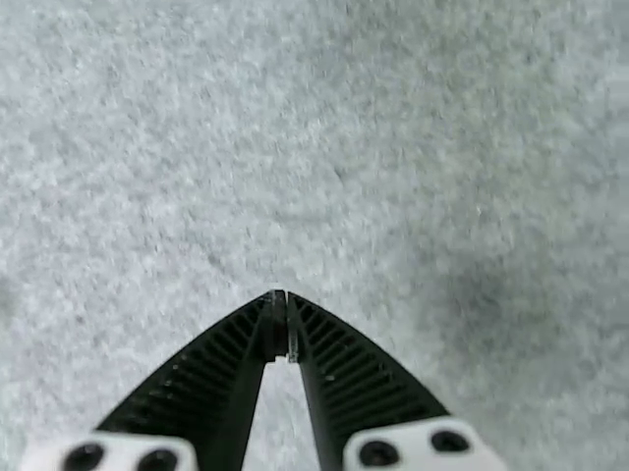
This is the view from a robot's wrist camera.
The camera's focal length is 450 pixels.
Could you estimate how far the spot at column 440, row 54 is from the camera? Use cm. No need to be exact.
20
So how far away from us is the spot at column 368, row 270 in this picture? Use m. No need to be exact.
0.22
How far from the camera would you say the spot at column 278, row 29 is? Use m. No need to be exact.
0.20
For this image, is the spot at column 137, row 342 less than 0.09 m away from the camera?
No.
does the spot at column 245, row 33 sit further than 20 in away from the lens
No.
